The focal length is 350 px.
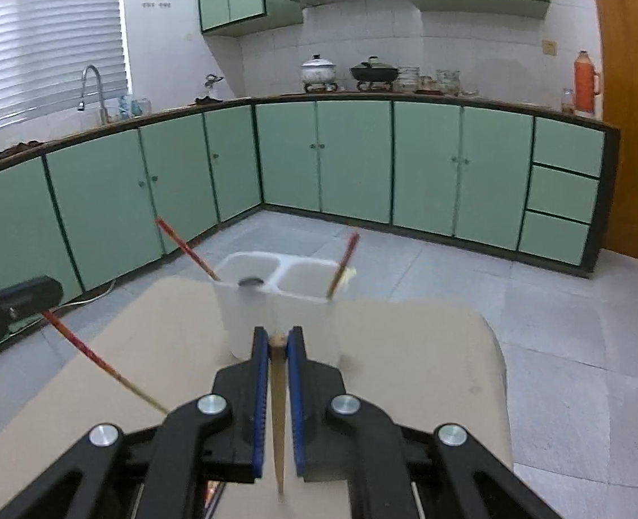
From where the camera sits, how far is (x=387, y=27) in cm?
186.4

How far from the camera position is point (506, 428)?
307 mm

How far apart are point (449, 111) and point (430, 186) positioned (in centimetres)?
40.4

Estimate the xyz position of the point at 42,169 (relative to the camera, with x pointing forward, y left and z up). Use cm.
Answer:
(105.4, 112.7, 37.2)

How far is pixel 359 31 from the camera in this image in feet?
6.467

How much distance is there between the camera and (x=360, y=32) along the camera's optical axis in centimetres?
196.8

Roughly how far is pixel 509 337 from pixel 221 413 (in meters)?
1.328

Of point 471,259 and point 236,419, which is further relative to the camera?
point 471,259

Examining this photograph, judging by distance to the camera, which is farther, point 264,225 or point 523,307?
point 264,225

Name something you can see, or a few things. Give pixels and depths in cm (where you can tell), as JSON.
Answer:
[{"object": "tabletop", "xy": [417, 336], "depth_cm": 45.2}, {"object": "red-patterned chopstick", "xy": [95, 357]}, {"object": "white holder cups", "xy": [282, 280], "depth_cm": 37.0}]

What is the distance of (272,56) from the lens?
237.3 centimetres

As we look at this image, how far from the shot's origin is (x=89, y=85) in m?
1.512

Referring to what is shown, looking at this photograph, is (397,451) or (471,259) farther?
(471,259)

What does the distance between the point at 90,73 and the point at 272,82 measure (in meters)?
1.422

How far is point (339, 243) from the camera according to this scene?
187.6cm

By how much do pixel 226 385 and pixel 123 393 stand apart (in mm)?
366

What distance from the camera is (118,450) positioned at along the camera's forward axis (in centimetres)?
5.6

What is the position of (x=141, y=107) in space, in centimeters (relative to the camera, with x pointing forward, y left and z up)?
(183.1, 109.5, 96.7)
